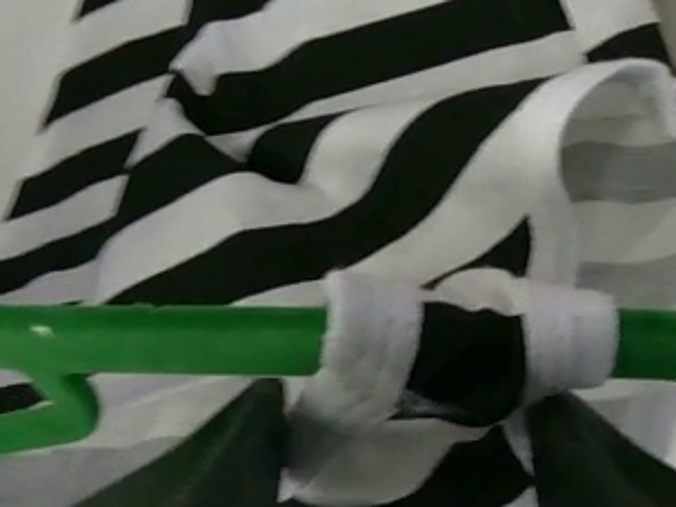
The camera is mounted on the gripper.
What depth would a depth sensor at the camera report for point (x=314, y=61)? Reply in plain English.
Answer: From the viewpoint of this photo, point (x=314, y=61) is 28.5 centimeters away.
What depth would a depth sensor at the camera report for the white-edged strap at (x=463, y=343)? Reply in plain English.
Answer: From the viewpoint of this photo, the white-edged strap at (x=463, y=343) is 12.8 centimeters away.
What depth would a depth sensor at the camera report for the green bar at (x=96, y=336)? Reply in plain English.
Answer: From the viewpoint of this photo, the green bar at (x=96, y=336) is 13.5 centimeters away.
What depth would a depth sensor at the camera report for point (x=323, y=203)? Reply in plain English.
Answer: From the viewpoint of this photo, point (x=323, y=203) is 25.1 centimeters away.
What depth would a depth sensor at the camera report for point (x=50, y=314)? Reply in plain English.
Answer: From the viewpoint of this photo, point (x=50, y=314) is 13.8 centimeters away.
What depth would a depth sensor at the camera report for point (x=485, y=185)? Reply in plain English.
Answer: From the viewpoint of this photo, point (x=485, y=185) is 19.6 centimeters away.
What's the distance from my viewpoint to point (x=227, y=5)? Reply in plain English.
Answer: Measured from the camera, point (x=227, y=5) is 30.9 centimeters away.
